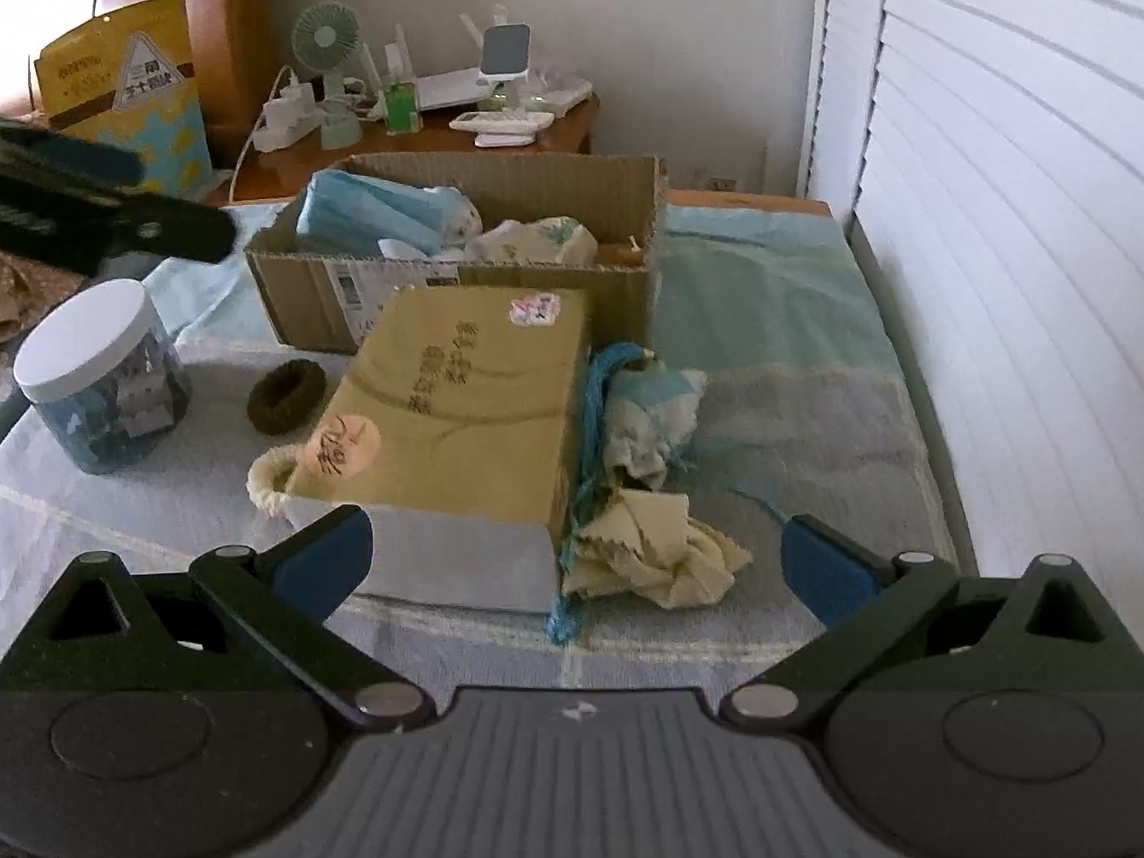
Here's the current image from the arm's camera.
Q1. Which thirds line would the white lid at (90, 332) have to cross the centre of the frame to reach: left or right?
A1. Right

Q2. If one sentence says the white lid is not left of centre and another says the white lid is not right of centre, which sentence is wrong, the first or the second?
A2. The first

